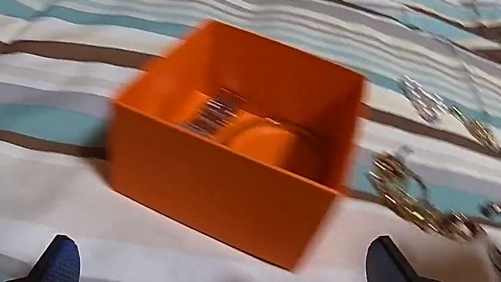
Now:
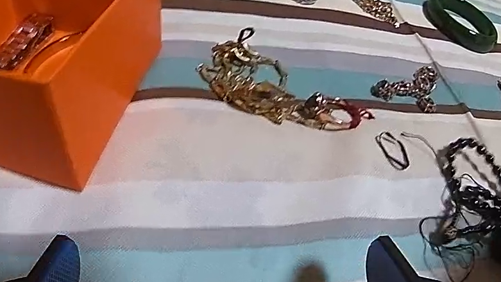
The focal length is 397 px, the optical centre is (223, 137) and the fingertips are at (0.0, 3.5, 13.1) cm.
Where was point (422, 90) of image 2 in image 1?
out of view
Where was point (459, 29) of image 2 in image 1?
out of view
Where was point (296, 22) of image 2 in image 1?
[428, 141]
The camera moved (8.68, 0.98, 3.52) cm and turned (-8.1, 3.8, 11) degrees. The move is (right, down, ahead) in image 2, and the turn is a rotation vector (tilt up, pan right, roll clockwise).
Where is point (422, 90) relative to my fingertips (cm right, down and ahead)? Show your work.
Match in image 1: out of view, so can't triangulate
Depth by eye: about 22.4 cm
Right of the camera: about 12.4 cm
Down from the camera: about -2.9 cm
Offset = (right, down, depth) - fingertips = (12.4, -2.9, 22.4) - (0.0, 3.5, 13.1) = (12.4, -6.4, 9.3) cm
Would closing now pinch that exact spot? no
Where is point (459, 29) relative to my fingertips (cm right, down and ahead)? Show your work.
Match in image 1: out of view, so can't triangulate
Depth by eye: about 27.3 cm
Right of the camera: about 19.2 cm
Down from the camera: about -8.7 cm
Offset = (right, down, depth) - fingertips = (19.2, -8.7, 27.3) - (0.0, 3.5, 13.1) = (19.2, -12.2, 14.2) cm
Would closing now pinch that exact spot? no
